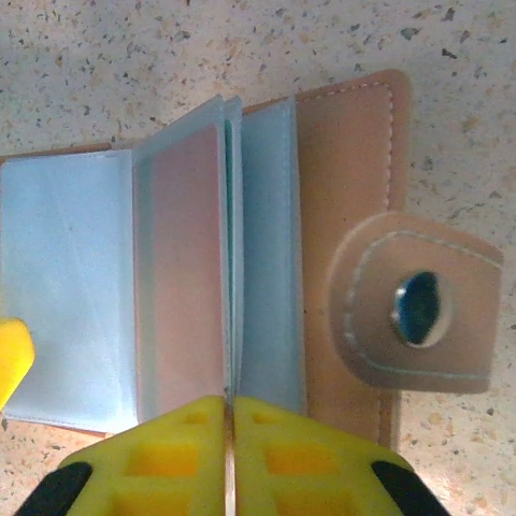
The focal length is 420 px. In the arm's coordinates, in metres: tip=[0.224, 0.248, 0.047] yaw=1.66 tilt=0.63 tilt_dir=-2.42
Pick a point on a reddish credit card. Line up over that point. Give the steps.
Reddish credit card: pixel (184, 269)
Where the gripper would land: (258, 395)
Error right in the image ~ -0.020 m
Error up in the image ~ 0.034 m
Image right, in the arm's axes = (cos(yaw), sin(yaw)) = (cos(1.66), sin(1.66)) = (-0.089, 0.996)
Image up, in the arm's axes = (-sin(yaw), cos(yaw)) = (-0.996, -0.089)
Move = error right * image right + error up * image up = -0.020 * (-0.089, 0.996) + 0.034 * (-0.996, -0.089) = (-0.032, -0.023) m
Target = tip + move = (0.224, 0.248) + (-0.032, -0.023) = (0.192, 0.225) m
Length of the move = sqrt((-0.032)**2 + (-0.023)**2) = 0.039 m
Lined up before moving (within 0.02 m)? 0.039 >= 0.02, so no
